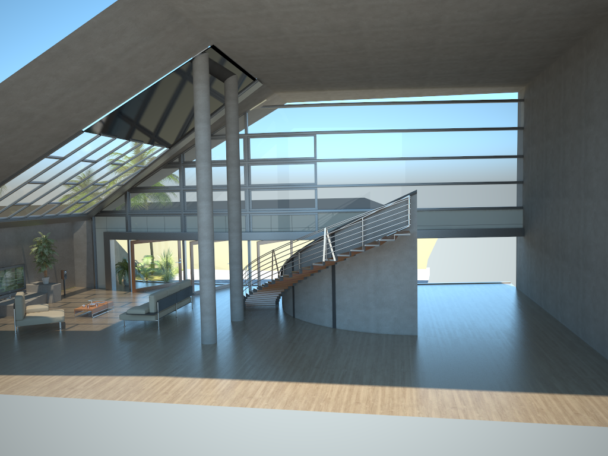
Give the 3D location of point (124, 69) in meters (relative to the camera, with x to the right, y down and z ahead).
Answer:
(-3.81, -3.37, 11.16)

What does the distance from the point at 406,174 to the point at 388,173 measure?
62cm

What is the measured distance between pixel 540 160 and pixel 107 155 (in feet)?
42.6

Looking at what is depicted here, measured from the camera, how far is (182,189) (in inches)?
762

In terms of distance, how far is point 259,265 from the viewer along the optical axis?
1848cm

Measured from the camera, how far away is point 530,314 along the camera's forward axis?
15.2 metres

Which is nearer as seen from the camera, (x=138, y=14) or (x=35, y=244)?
(x=138, y=14)

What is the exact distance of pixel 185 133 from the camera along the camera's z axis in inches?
680

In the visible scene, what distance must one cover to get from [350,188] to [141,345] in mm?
9043

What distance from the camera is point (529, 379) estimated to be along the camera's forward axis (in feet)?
32.8

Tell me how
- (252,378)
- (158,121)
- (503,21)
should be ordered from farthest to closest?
(158,121) → (503,21) → (252,378)

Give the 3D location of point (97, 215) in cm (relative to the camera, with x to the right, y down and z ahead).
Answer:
(-818, -48, 2080)

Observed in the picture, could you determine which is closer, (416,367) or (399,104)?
(416,367)

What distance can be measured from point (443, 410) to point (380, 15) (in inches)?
296

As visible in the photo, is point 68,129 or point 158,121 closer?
point 68,129

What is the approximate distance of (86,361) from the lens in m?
11.6

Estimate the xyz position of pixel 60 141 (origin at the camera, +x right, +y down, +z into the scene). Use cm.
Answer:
(-597, -212, 1290)

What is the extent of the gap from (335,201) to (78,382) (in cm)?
1065

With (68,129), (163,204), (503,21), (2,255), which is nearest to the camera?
(503,21)

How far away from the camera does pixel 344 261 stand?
45.0 feet

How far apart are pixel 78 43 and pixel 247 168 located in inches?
379

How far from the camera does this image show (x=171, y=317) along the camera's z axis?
618 inches

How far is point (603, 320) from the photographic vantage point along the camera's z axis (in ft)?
37.0
